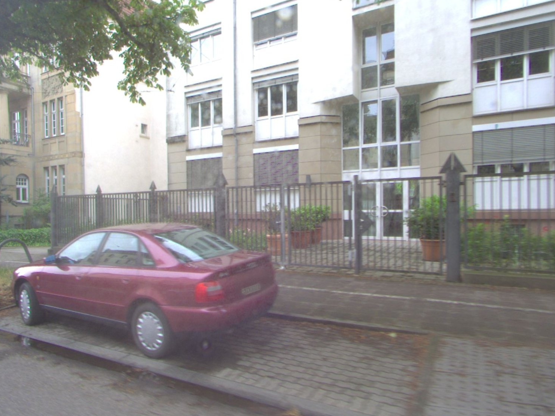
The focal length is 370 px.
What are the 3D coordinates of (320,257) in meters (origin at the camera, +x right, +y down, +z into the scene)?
(1.18, 1.32, 10.22)

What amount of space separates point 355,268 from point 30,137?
80.9 feet

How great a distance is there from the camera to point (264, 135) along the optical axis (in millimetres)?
15910

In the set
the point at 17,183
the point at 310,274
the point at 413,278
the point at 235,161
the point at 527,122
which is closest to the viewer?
the point at 413,278

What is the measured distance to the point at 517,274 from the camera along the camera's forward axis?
7413 millimetres

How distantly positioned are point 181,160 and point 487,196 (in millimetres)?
12851

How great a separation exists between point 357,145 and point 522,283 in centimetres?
958

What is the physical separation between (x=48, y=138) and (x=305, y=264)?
21370mm

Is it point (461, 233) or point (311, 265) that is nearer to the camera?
point (461, 233)

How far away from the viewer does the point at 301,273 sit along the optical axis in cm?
818

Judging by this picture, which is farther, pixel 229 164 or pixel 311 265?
pixel 229 164

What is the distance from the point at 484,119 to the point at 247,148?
885 centimetres

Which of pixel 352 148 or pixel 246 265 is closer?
pixel 246 265

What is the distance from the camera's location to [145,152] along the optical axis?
2630cm

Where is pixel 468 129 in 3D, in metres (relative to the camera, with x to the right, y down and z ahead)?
(6.16, -2.43, 12.22)

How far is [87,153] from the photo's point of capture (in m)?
22.2

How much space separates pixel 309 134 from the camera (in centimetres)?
1474

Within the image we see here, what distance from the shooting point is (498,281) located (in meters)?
6.67

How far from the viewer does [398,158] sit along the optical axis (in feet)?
53.5

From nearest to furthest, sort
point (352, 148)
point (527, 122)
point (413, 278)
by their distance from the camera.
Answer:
point (413, 278) → point (527, 122) → point (352, 148)

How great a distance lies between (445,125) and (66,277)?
12.0 m

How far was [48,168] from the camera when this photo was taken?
2323cm

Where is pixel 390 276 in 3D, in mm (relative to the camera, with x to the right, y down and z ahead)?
(2339, 1374, 7748)
